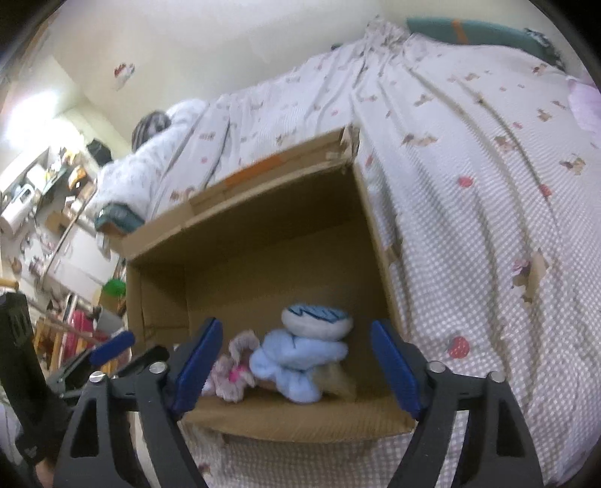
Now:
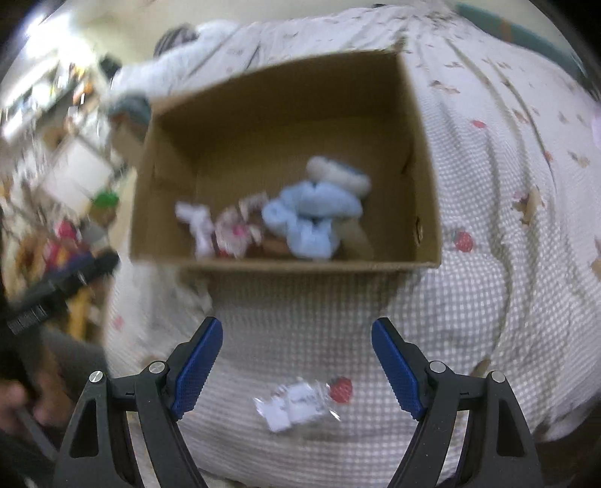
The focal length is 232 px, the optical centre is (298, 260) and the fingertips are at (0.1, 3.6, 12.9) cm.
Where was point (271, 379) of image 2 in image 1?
out of view
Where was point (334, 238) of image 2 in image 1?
[317, 390]
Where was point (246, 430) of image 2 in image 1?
out of view
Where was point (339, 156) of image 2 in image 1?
[318, 291]
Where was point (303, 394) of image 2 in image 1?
out of view
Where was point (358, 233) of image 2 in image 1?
[340, 380]
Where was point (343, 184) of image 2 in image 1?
[321, 337]
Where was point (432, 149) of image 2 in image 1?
[415, 240]
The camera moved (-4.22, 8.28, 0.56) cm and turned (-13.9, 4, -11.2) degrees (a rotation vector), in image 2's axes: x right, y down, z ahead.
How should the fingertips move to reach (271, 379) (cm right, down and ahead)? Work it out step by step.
In image 1: out of view, so can't triangulate
Depth ≈ 19.2 cm
Right of the camera ≈ -2.6 cm
Down from the camera ≈ 11.0 cm
Offset = (right, down, depth) - fingertips = (-2.6, 11.0, 19.2) - (0.1, 3.6, 12.9) = (-2.7, 7.4, 6.3) cm
Would the fingertips close on that exact spot? no
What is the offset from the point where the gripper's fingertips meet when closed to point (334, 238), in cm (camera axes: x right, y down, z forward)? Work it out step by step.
In image 1: (317, 390)
Lens distortion: too large to triangulate
Depth ≈ 20.3 cm
Right of the camera = (x - centre x) * depth / focal length = (334 - 298) * 20.3 / 232 = 3.2 cm
Down from the camera = (y - centre y) * depth / focal length = (238 - 260) * 20.3 / 232 = -1.9 cm
Offset = (right, down, depth) - fingertips = (3.2, -1.9, 20.3) - (0.1, 3.6, 12.9) = (3.1, -5.5, 7.4) cm
Would the fingertips close on that exact spot? no
